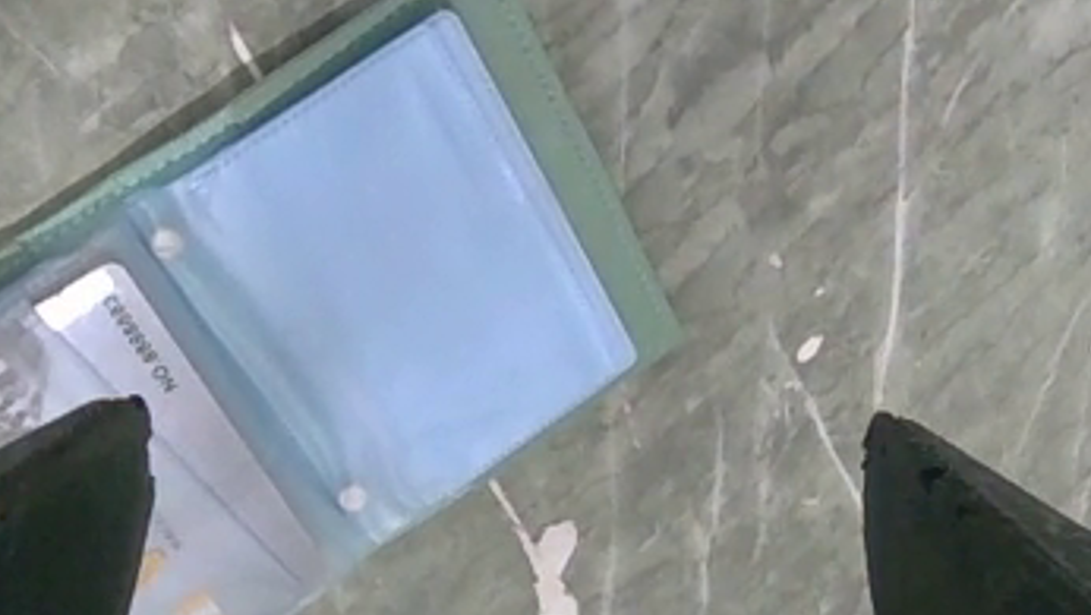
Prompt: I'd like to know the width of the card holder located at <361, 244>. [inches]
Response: 2.8 inches

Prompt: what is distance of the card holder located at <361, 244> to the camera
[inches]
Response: 10.3 inches

